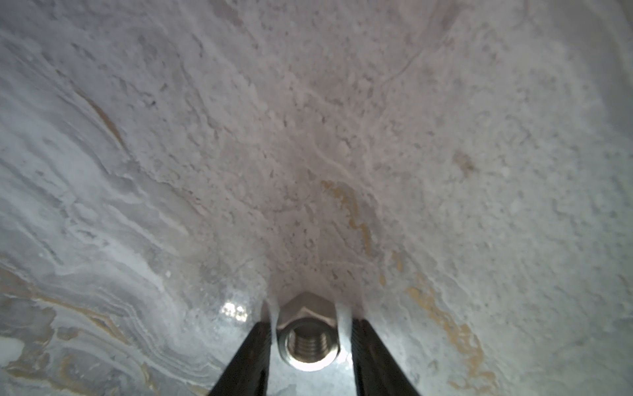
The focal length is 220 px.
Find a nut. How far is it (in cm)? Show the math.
Location: (306, 322)
Edges: (277, 334), (337, 329)
Apparent span = √((337 - 277)² + (334 - 329)²) = 60 px
Real span ≈ 2.4 cm
Distance = focal length · real span / apparent span = 220 · 2.4 / 60 = 8.8 cm
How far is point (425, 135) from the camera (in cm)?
8.0
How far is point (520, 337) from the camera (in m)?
0.095
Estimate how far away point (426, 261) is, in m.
0.089
